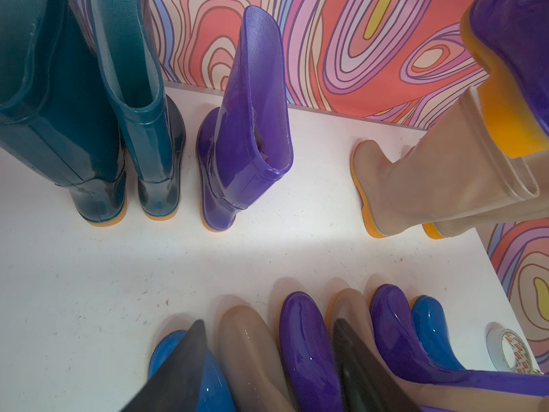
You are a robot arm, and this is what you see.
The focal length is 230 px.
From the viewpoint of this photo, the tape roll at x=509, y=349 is 52.1 centimeters away.
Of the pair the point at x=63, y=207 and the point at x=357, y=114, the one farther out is the point at x=357, y=114.
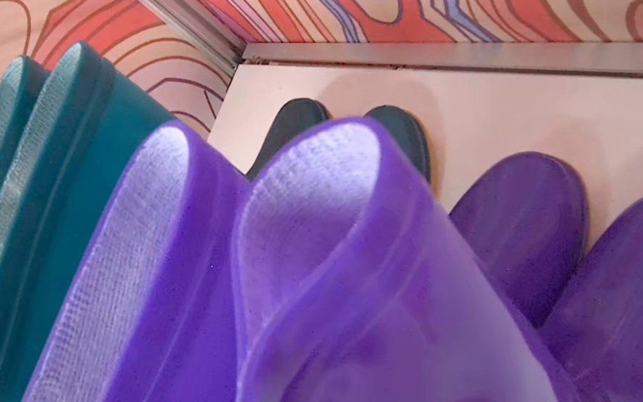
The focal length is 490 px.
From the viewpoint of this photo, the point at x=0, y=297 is 19.5 centimeters away.
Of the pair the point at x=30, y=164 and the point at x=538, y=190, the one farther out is the point at x=538, y=190.
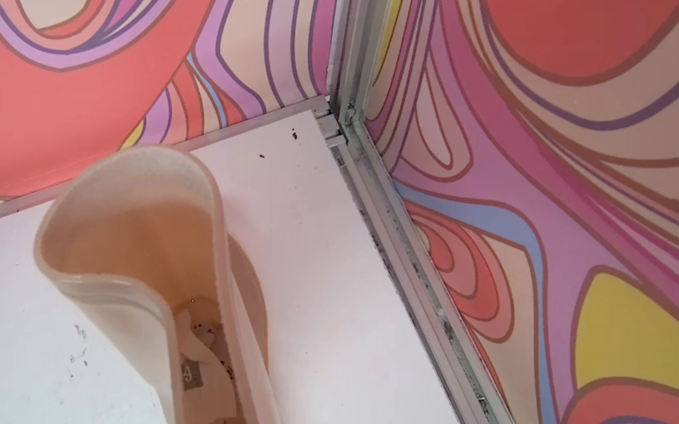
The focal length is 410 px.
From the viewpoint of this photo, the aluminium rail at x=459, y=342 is 43.9 centimeters away.
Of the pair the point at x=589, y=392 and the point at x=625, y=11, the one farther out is the point at x=589, y=392.
